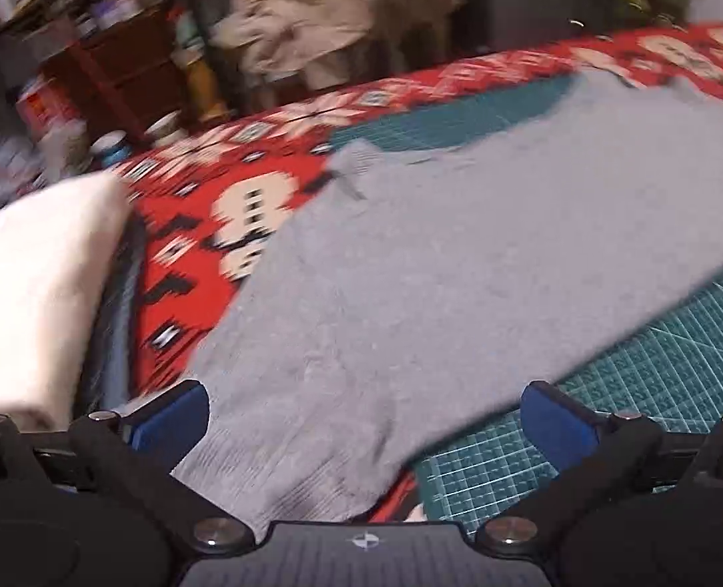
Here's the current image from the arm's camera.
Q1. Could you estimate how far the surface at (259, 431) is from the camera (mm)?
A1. Approximately 240 mm.

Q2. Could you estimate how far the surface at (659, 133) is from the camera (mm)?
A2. Approximately 328 mm.

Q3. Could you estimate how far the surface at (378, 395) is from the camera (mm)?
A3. Approximately 242 mm.

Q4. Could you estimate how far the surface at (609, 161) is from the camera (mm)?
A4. Approximately 316 mm.

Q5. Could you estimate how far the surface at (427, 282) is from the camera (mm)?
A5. Approximately 282 mm.

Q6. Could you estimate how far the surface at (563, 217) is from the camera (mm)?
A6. Approximately 291 mm.

